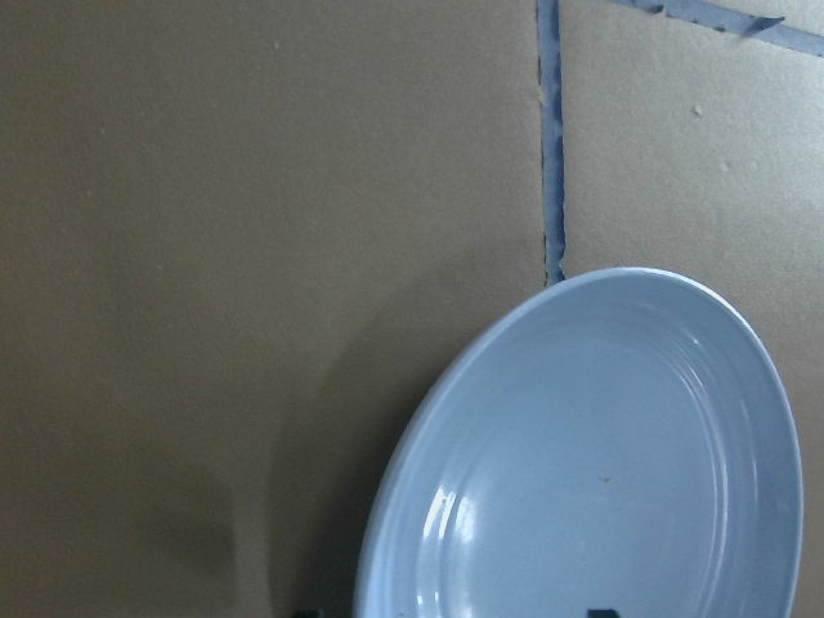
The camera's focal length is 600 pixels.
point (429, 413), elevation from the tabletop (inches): 1
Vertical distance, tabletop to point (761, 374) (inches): 1
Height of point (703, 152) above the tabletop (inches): 0
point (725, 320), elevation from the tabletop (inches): 1
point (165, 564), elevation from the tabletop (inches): 0
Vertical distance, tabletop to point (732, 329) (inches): 1
